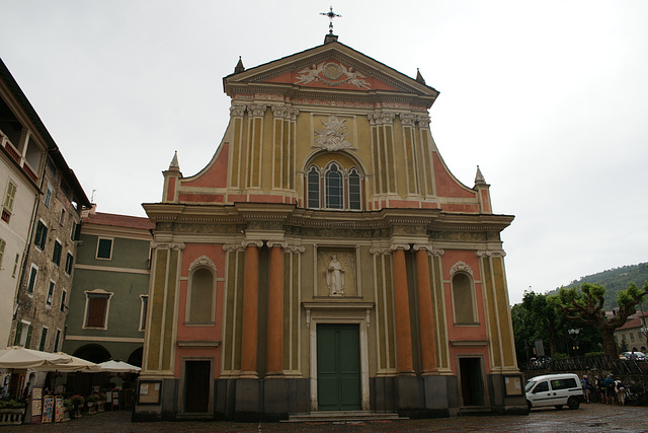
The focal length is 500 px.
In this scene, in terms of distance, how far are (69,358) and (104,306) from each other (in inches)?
527

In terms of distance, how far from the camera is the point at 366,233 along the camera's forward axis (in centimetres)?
1928

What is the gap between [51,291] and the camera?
25109mm

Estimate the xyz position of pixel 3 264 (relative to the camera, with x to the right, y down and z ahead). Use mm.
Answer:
(-11961, 1776, 18672)

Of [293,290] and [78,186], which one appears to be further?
[78,186]

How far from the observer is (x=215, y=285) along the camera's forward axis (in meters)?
18.2

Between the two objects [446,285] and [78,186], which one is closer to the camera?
[446,285]

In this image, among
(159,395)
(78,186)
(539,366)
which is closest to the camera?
(159,395)

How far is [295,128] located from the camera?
20.3 meters

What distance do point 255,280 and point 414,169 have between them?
7816mm

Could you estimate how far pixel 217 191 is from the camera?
63.3ft

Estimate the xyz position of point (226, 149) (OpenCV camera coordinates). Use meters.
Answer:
(-3.91, -2.67, 20.00)

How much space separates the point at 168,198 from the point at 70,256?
13.2m

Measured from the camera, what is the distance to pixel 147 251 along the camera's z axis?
104 ft

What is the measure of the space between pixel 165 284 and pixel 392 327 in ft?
27.2

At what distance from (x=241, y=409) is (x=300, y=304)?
4.06m

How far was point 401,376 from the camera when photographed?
56.3 feet

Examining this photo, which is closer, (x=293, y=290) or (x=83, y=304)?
(x=293, y=290)

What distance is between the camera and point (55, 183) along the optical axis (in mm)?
24516

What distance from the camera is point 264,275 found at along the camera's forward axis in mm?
18078

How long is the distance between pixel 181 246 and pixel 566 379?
1735 centimetres

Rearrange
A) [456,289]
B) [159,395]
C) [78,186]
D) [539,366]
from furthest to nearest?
[539,366]
[78,186]
[456,289]
[159,395]

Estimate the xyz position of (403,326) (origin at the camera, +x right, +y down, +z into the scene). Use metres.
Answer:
(2.80, 3.86, 17.64)
